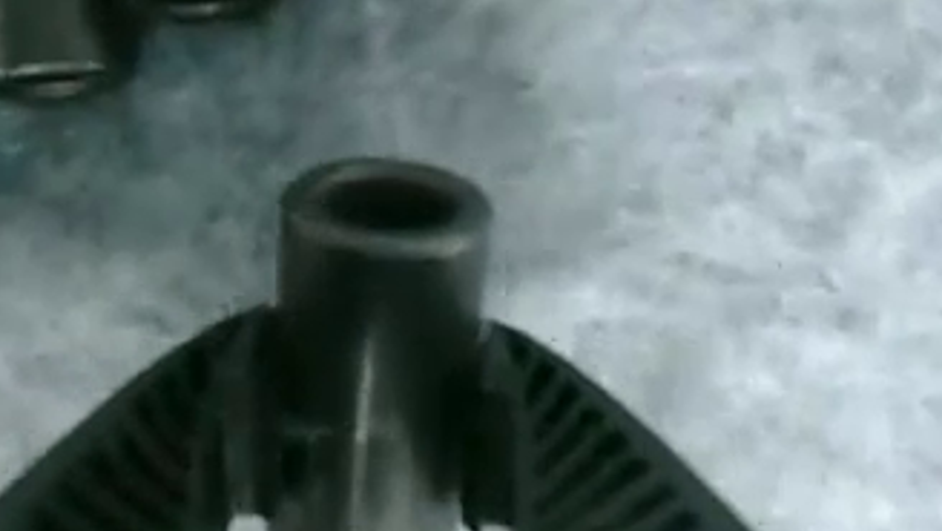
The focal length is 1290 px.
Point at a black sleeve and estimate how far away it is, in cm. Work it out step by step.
Location: (383, 282)
Edges: (260, 358), (474, 385)
Span in the image = √((474 - 260)² + (385 - 358)²) = 216 px
Real span ≈ 2.0 cm
Distance from the camera = focal length × real span / span in the image = 1290 × 2.0 / 216 = 11.9 cm
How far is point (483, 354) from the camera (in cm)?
12.1
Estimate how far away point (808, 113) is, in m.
0.147
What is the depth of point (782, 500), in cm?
14.8
